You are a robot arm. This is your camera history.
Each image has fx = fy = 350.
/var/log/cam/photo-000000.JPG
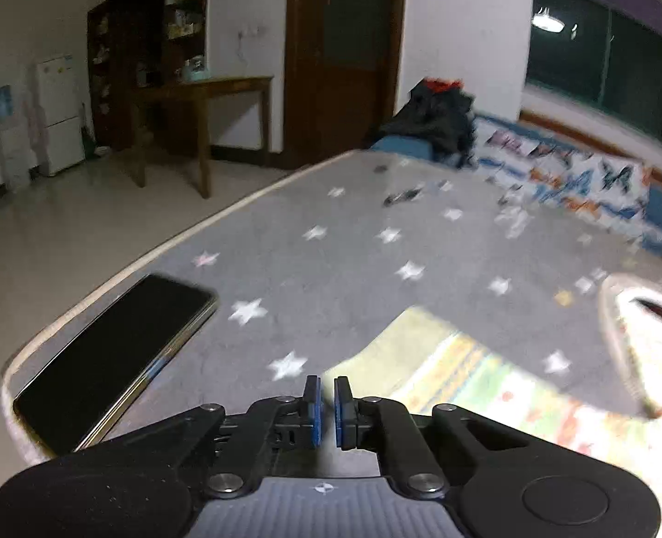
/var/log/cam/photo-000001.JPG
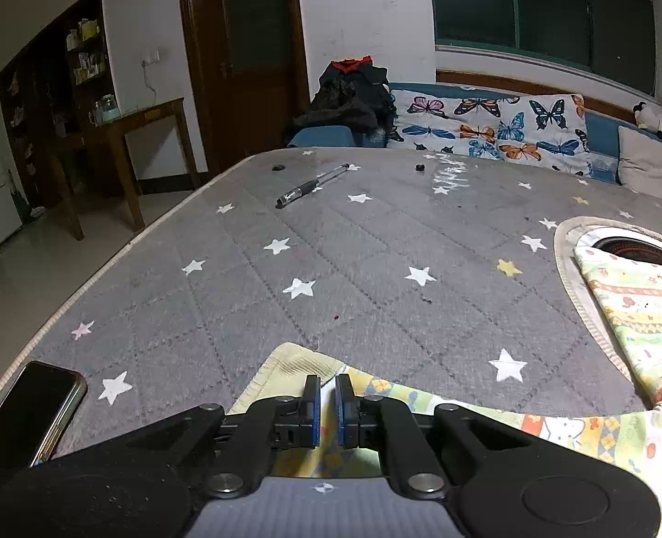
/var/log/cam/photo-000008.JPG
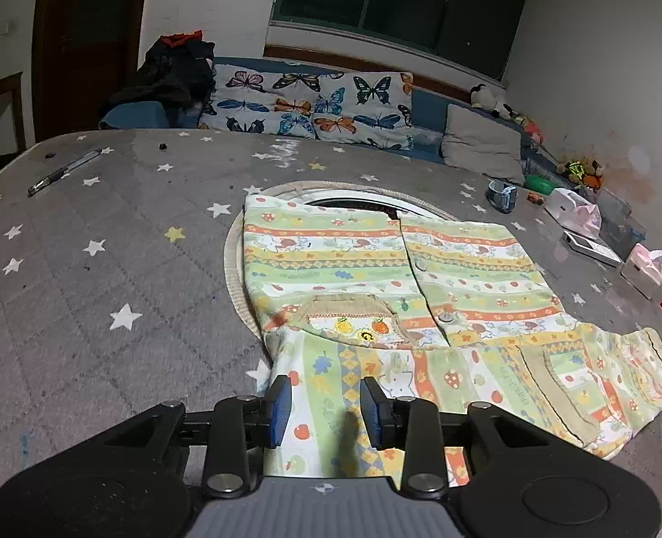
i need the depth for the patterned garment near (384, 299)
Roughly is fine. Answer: 27 centimetres.
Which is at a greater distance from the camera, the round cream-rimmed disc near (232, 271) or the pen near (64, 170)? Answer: The pen.
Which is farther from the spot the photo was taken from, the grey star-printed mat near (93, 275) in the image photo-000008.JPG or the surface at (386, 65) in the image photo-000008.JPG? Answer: The surface at (386, 65) in the image photo-000008.JPG.
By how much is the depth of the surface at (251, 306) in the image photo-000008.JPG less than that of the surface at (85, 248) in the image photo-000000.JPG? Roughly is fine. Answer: 140 centimetres.
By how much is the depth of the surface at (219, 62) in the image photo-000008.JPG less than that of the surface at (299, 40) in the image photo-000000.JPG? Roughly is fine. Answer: 48 centimetres.
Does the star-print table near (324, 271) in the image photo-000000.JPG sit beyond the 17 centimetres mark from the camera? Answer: Yep.
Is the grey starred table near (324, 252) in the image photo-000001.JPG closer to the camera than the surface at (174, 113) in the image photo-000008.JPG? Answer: Yep.
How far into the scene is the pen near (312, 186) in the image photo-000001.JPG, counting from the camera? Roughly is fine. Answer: 41 centimetres.
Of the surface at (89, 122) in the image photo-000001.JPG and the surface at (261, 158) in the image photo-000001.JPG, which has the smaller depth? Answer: The surface at (261, 158) in the image photo-000001.JPG.
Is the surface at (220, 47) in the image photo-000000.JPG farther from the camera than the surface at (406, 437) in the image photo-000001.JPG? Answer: Yep.
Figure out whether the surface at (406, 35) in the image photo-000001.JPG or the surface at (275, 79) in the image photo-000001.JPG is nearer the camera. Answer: The surface at (406, 35) in the image photo-000001.JPG.
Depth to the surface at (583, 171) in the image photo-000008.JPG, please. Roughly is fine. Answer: 173 centimetres.
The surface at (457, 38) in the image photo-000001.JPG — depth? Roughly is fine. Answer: 210 centimetres.
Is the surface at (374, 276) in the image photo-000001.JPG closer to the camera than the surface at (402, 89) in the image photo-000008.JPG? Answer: Yep.
